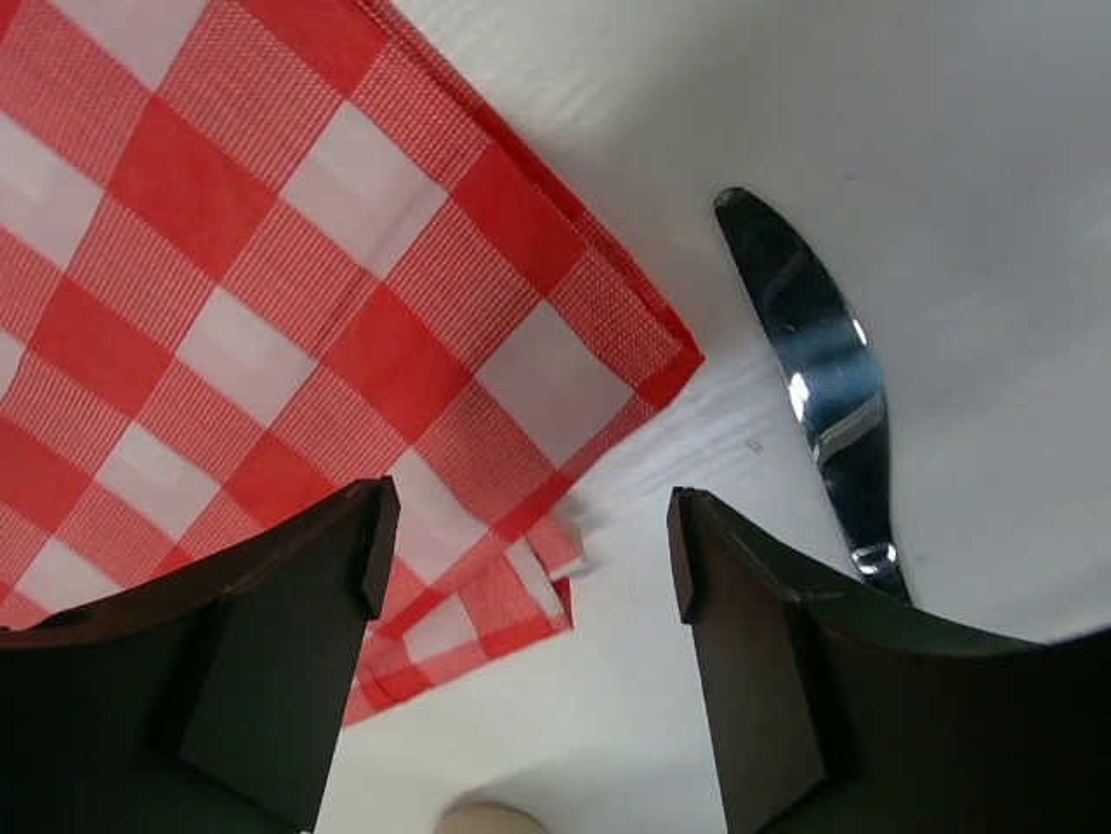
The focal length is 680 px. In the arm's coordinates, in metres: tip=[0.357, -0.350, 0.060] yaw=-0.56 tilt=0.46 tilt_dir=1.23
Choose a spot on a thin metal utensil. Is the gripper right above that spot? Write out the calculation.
Thin metal utensil: pixel (820, 343)
Where the gripper would land: (544, 440)
Offset right in the image ≈ 0.068 m
Offset up in the image ≈ 0.025 m
Image right, in the arm's axes = (cos(yaw), sin(yaw)) = (cos(-0.56), sin(-0.56)) = (0.847, -0.531)
Image up, in the arm's axes = (-sin(yaw), cos(yaw)) = (0.531, 0.847)
Move = offset right * image right + offset up * image up = 0.068 * (0.847, -0.531) + 0.025 * (0.531, 0.847) = (0.071, -0.015) m
New position = tip + move = (0.357, -0.350) + (0.071, -0.015) = (0.428, -0.365) m
Length of the move = sqrt(0.071^2 + (-0.015)^2) = 0.073 m
Lined up (within 0.02 m)? 0.073 >= 0.02, so no
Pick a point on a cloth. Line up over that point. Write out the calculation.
Cloth: pixel (295, 273)
Where the gripper would land: (544, 440)
Offset right in the image ≈ -0.063 m
Offset up in the image ≈ 0.041 m
Image right, in the arm's axes = (cos(yaw), sin(yaw)) = (cos(-0.56), sin(-0.56)) = (0.847, -0.531)
Image up, in the arm's axes = (-sin(yaw), cos(yaw)) = (0.531, 0.847)
Move = offset right * image right + offset up * image up = -0.063 * (0.847, -0.531) + 0.041 * (0.531, 0.847) = (-0.032, 0.068) m
New position = tip + move = (0.357, -0.350) + (-0.032, 0.068) = (0.325, -0.282) m
Length of the move = sqrt((-0.032)^2 + 0.068^2) = 0.075 m
Lined up already (within 0.02 m)? 0.075 >= 0.02, so no
